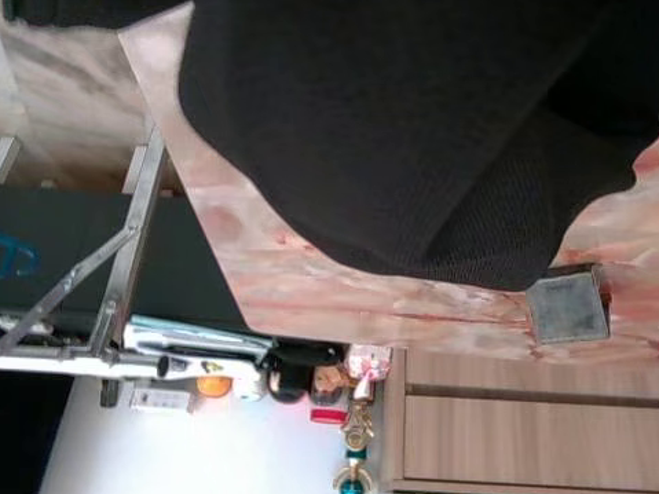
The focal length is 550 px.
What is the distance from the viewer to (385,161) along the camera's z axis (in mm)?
71

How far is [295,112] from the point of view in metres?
0.070

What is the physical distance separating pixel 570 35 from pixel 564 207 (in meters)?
0.038

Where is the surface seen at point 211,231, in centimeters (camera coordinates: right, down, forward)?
(-9.4, -1.2, 44.9)

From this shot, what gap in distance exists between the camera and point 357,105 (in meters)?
0.067

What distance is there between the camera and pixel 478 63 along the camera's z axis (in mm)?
61

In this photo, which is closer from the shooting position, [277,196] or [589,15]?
[589,15]

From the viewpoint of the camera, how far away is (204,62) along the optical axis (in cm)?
7.3

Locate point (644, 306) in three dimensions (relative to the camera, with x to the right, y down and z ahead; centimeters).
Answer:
(30.5, 5.8, 51.1)

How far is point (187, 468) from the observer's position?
1.477 meters

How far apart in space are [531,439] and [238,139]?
1032 mm

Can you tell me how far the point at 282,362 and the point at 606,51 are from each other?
1.361 m

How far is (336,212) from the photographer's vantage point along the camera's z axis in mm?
76

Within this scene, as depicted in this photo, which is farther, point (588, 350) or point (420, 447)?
point (420, 447)

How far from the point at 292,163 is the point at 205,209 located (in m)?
0.347

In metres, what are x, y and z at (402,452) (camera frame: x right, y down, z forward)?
(0.130, 0.365, 0.977)

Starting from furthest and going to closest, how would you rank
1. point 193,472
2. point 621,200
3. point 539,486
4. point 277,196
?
point 193,472
point 539,486
point 621,200
point 277,196

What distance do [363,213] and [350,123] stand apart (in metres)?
0.013

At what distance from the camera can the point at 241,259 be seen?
1.641 ft

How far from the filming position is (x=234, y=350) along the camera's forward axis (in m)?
1.259

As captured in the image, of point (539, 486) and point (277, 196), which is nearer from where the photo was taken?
point (277, 196)

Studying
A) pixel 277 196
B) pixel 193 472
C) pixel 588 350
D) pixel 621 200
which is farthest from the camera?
pixel 193 472

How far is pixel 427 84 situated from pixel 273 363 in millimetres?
1360
